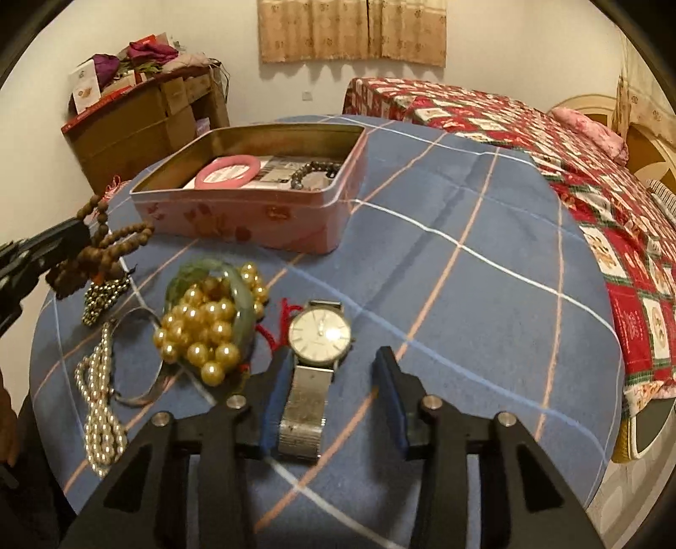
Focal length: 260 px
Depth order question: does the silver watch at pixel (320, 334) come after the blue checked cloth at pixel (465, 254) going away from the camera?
No.
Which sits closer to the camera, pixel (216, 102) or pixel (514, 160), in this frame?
pixel (514, 160)
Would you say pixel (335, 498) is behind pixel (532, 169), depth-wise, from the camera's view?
No.
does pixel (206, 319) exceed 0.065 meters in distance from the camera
Yes.
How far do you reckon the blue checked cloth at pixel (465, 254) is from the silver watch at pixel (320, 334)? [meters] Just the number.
0.122
